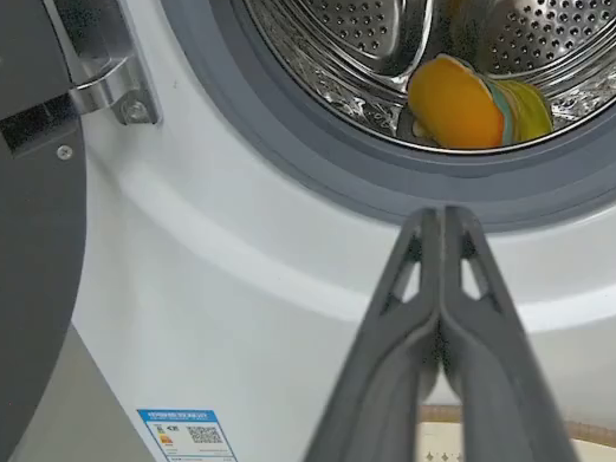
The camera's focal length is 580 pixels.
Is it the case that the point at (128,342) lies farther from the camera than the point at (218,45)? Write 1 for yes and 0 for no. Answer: 1
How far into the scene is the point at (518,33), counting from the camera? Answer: 25.6 in
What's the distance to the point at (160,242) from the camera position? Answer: 16.6 in
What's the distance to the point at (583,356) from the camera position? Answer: 15.9 in
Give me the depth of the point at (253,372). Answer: 19.3 in
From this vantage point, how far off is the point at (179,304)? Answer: 18.0 in
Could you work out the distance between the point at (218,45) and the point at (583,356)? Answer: 12.9 in
